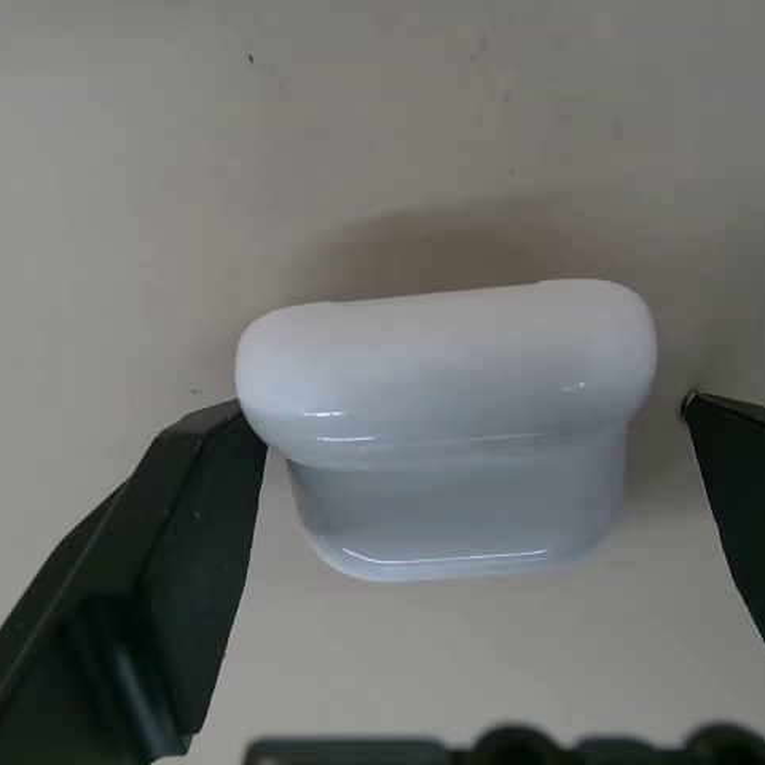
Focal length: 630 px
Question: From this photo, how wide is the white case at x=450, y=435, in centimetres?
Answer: Looks like 4.5 cm.

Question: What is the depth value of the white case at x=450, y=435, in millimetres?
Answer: 78 mm from the camera.

